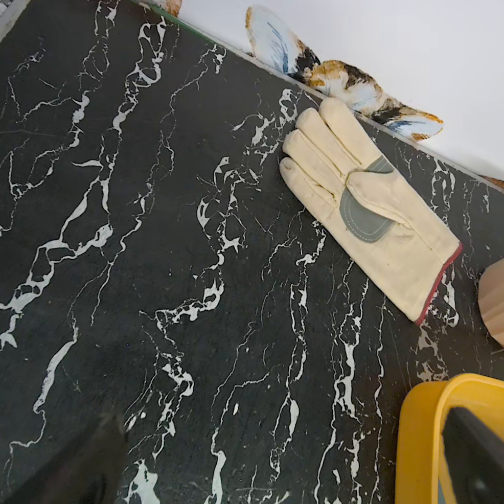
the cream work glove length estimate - 24 cm
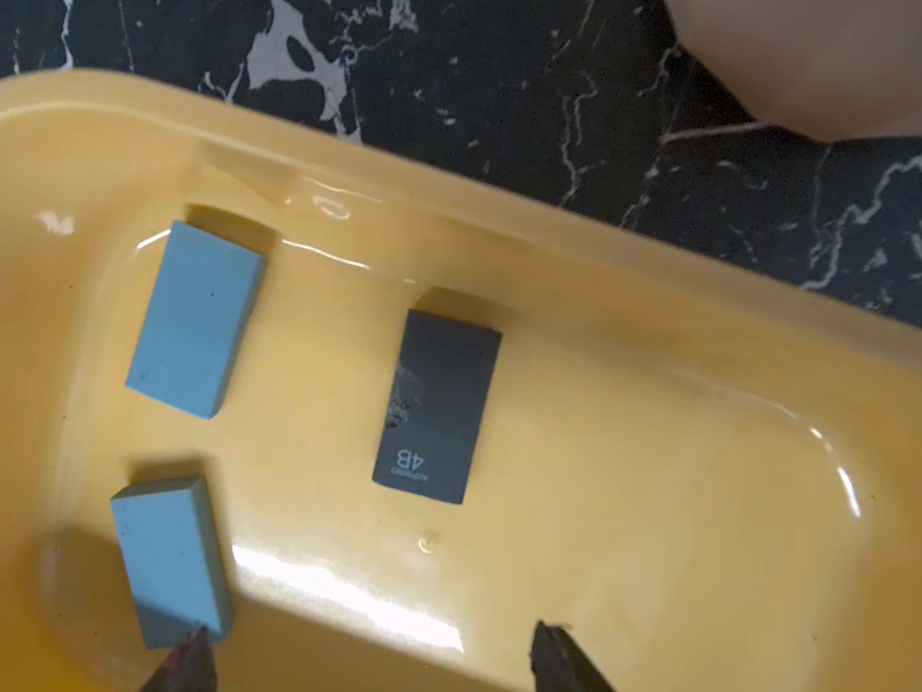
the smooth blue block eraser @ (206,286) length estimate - 4 cm
